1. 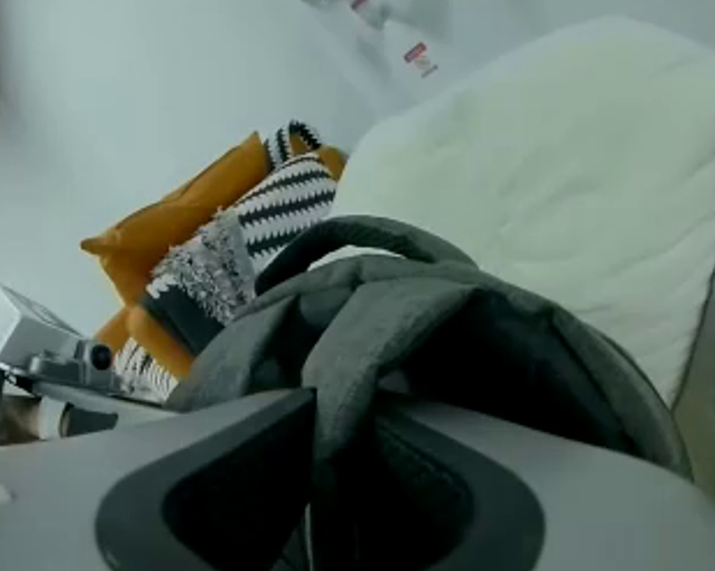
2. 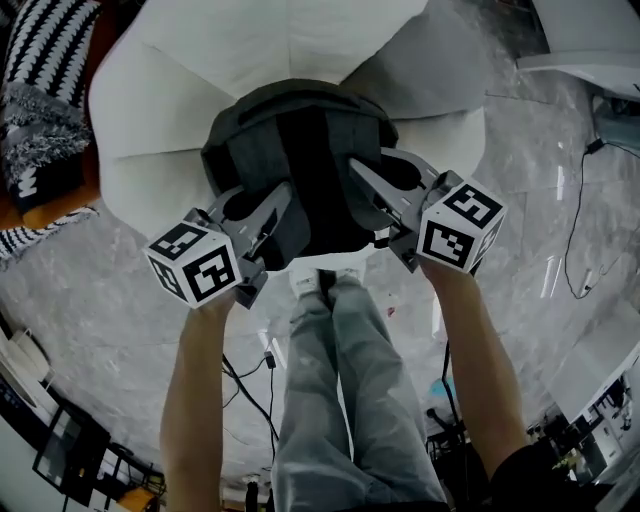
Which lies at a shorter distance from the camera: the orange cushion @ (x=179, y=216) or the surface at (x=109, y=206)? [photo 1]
orange cushion @ (x=179, y=216)
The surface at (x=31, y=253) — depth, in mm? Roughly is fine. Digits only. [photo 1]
2025
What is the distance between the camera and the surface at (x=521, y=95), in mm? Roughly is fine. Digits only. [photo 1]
259
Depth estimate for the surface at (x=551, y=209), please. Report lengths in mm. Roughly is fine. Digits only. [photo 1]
264
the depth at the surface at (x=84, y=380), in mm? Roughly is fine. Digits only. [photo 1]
211
